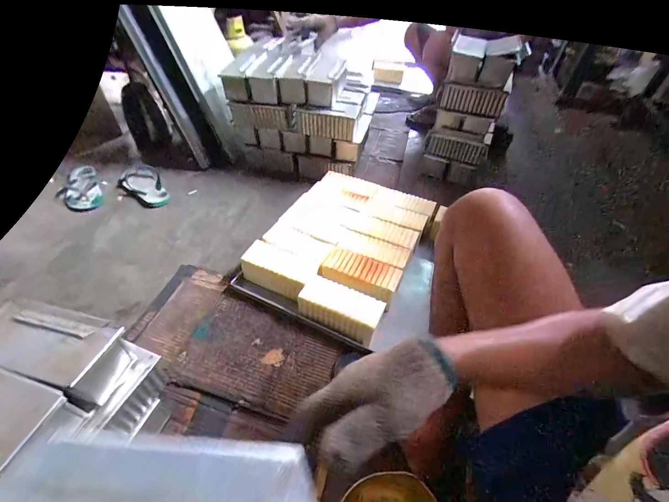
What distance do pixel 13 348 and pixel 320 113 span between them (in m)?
0.982

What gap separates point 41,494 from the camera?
0.500 ft

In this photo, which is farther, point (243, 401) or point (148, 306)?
point (148, 306)

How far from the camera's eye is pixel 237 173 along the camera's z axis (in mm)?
1302

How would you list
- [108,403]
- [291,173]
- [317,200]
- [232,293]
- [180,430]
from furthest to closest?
[291,173] > [317,200] > [232,293] > [180,430] > [108,403]

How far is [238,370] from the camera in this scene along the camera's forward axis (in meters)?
0.689

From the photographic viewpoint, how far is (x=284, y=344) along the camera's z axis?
72.7 cm

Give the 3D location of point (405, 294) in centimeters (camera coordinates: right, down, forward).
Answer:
(20.5, 12.5, 92.5)

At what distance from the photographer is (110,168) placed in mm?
1258

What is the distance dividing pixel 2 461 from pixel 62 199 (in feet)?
3.469

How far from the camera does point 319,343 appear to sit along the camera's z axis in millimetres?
730

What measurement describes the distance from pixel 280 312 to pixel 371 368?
1.631 ft

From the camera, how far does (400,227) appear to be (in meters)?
0.907

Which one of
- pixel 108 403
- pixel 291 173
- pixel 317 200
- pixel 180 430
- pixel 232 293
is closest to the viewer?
pixel 108 403

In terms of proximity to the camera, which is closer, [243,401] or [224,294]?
[243,401]

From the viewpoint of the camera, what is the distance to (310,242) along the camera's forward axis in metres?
0.881

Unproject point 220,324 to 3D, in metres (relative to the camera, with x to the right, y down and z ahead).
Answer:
(-0.272, 0.176, 0.766)

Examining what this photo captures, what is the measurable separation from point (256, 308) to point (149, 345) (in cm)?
24.5

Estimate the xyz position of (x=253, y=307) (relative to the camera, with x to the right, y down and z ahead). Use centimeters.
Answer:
(-19.9, 13.7, 78.6)

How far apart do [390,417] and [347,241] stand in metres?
0.622

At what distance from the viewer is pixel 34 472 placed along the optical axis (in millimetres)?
155

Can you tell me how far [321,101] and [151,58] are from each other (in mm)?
579
